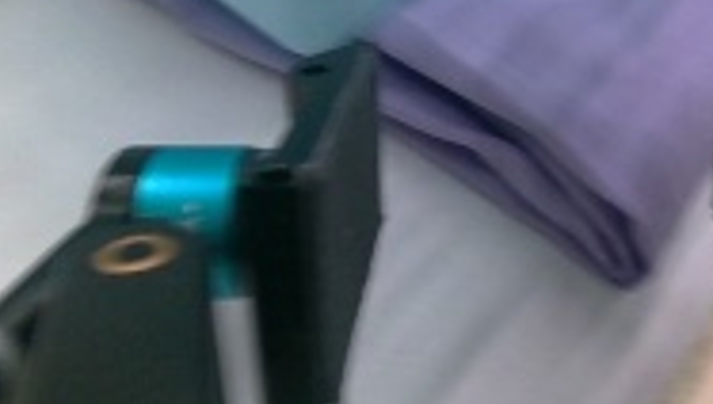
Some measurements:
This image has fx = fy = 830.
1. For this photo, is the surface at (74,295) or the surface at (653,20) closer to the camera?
The surface at (74,295).
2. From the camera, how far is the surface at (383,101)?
Approx. 127 mm.
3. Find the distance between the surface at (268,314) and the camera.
Approx. 83 mm.
